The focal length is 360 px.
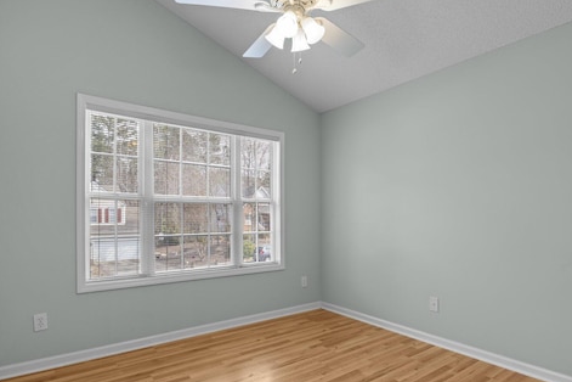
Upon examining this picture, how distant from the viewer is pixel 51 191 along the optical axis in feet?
9.42

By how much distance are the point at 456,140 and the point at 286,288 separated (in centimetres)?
242

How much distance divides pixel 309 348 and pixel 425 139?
220cm

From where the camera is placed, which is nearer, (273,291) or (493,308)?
(493,308)

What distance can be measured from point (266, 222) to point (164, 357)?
1.79 meters

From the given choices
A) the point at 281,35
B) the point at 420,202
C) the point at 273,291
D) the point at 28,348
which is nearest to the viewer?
the point at 281,35

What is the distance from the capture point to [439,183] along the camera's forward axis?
10.5ft

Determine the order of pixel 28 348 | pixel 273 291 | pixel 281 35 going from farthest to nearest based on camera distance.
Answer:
pixel 273 291 > pixel 28 348 > pixel 281 35

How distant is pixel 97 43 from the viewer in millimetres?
3149

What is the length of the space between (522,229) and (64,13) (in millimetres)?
3952

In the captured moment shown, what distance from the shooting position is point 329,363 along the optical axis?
278cm

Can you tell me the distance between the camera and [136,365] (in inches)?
111

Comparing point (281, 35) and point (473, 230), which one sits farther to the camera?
point (473, 230)

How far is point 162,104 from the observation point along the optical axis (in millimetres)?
3434

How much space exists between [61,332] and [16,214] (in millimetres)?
968

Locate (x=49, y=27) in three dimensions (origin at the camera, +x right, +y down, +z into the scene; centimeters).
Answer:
(-183, -126, 294)

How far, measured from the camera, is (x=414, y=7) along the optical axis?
2685 mm

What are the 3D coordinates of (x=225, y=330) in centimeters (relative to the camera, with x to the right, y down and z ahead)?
(-61, 142, 360)

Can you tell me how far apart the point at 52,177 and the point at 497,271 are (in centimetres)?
358

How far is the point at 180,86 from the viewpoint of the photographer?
3558 mm

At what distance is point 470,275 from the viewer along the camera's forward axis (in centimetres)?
292

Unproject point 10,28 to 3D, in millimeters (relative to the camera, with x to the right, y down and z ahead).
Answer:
(-2011, -1179, 2790)
